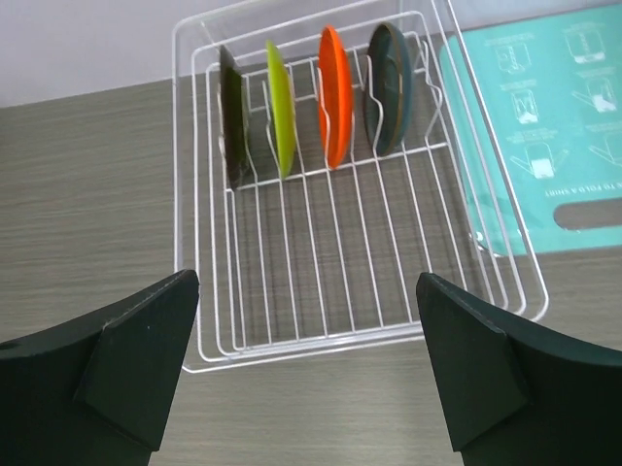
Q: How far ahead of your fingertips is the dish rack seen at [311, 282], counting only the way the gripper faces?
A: That'd be 15.7 centimeters.
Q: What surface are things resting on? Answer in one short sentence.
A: They are on a grey-brown surface with a wood-like grain.
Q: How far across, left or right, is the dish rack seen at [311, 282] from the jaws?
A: Maybe 0.1 centimeters right.
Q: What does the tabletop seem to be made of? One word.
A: Wood
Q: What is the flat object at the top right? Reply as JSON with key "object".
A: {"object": "teal board with white printed diagrams and an oval handle hole"}
